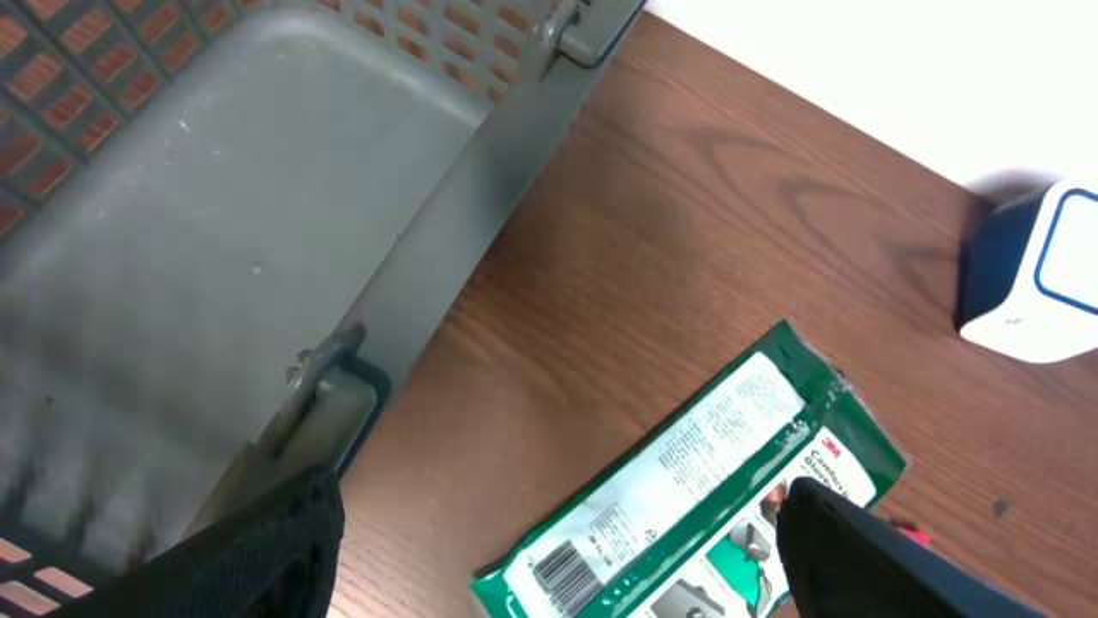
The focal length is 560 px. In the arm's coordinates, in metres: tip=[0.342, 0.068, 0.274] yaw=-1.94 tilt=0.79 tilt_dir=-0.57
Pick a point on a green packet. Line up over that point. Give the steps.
Green packet: at (657, 546)
Going straight down, the gripper lands at: (463, 494)
Gap right in the image ≈ 0.125 m
Gap up in the image ≈ -0.031 m
Image right, in the arm's axes = (cos(yaw), sin(yaw)) = (cos(-1.94), sin(-1.94)) = (-0.361, -0.933)
Image up, in the arm's axes = (-sin(yaw), cos(yaw)) = (0.933, -0.361)
Move = gap right × image right + gap up × image up = 0.125 × (-0.361, -0.933) + (-0.031) × (0.933, -0.361) = (-0.074, -0.105) m
Goal = tip + move = (0.342, 0.068) + (-0.074, -0.105) = (0.268, -0.037) m
Length of the move = √((-0.074)² + (-0.105)²) = 0.128 m
Lined up to begin with (within 0.02 m)? 0.128 ≥ 0.02, so no
